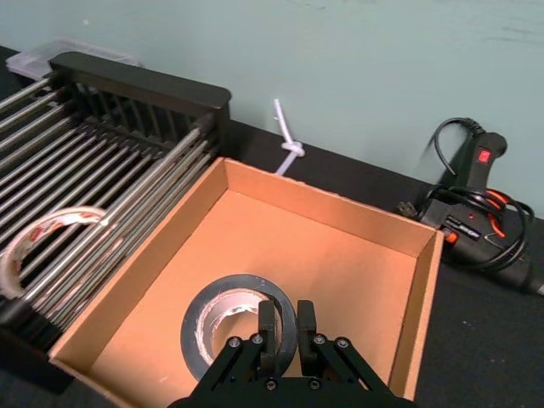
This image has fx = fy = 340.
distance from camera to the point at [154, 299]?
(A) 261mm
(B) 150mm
(A) 261mm
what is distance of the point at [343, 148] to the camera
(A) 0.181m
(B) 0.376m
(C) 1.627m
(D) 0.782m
(B) 0.376m
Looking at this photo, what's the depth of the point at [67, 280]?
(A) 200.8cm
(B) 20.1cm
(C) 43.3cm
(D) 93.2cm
(B) 20.1cm
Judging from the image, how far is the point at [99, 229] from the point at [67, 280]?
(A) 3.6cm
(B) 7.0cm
(A) 3.6cm
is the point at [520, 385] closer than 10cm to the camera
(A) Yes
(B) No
(B) No
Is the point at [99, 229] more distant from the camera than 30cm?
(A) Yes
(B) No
(B) No
